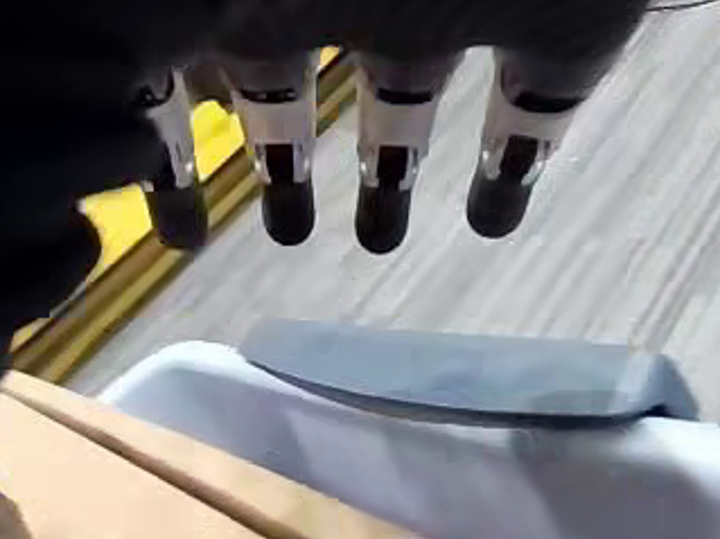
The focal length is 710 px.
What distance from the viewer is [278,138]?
0.564 feet

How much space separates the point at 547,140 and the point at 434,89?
30 mm

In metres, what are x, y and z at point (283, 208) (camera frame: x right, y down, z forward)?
(-0.023, -0.018, 0.211)

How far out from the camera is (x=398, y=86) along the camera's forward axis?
0.150 metres

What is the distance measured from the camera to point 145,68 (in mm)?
58

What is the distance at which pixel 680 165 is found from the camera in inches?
40.71

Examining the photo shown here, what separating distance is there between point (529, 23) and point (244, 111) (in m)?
0.089

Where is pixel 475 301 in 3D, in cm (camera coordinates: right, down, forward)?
(16.7, 4.8, 105.9)

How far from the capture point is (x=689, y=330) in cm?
83.7

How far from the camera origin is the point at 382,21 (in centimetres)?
8.3

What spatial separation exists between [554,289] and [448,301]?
0.164 meters

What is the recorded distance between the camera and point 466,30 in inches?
3.41

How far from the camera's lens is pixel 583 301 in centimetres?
95.2

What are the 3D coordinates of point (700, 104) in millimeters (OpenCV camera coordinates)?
(492, -236, 1103)

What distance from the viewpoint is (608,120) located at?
1.199 metres

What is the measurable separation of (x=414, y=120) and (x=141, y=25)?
120 mm
